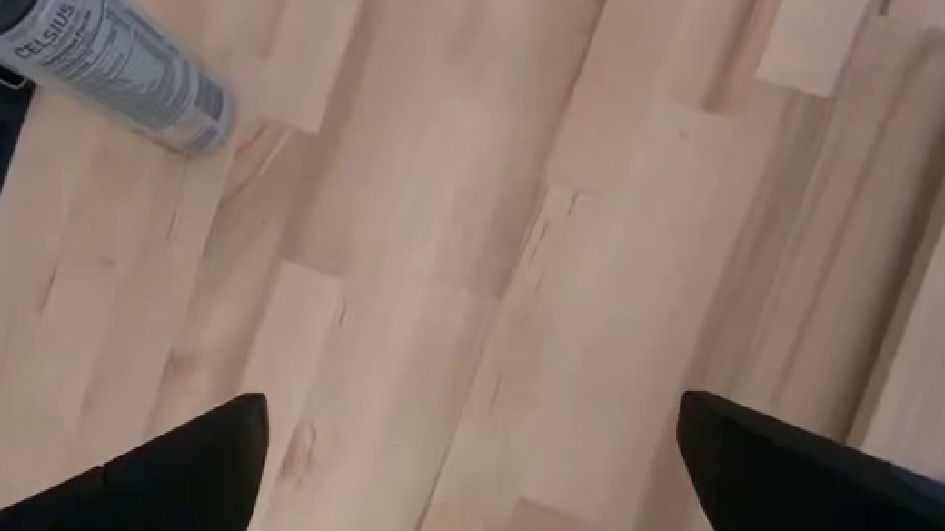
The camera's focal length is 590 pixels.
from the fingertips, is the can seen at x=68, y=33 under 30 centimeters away yep
